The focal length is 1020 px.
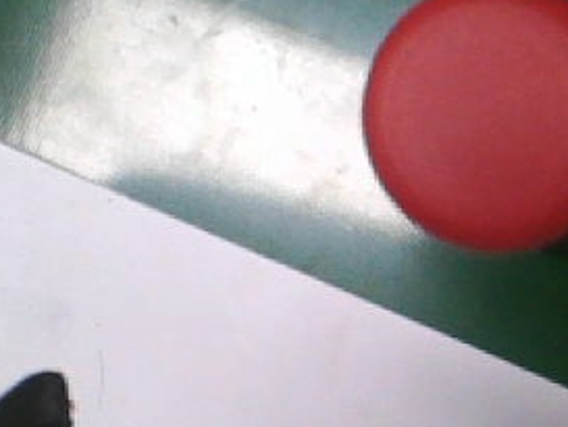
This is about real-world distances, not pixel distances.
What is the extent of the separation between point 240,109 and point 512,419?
0.392 feet

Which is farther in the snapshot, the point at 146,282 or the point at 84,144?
the point at 146,282

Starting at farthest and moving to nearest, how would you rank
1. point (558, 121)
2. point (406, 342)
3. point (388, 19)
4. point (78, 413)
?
point (78, 413), point (406, 342), point (388, 19), point (558, 121)

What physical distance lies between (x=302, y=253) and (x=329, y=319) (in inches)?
2.86

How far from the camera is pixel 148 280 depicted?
30.6 centimetres

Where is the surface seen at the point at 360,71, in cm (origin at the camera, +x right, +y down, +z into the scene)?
(1.7, -3.1, 22.0)

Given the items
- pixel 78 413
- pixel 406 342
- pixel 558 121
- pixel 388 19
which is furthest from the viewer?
pixel 78 413

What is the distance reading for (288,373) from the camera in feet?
0.97

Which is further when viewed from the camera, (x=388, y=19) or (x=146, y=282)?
(x=146, y=282)

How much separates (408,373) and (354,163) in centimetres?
8.8

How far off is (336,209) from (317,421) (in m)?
0.09

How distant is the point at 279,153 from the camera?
0.740ft

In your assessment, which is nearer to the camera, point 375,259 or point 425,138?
point 425,138

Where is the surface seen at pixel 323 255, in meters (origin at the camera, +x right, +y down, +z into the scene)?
(0.009, 0.009, 0.223)

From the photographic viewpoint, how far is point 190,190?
0.23m

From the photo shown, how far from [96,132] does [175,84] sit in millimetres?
21

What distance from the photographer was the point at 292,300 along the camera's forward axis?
296mm

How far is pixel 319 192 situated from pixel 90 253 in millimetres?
108

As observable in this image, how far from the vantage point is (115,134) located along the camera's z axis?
0.23 meters

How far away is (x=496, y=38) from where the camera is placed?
12.0 cm

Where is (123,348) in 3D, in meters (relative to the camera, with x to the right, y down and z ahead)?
(-0.046, 0.039, 0.308)

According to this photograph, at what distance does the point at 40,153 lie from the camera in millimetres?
239

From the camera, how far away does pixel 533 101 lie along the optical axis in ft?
0.39
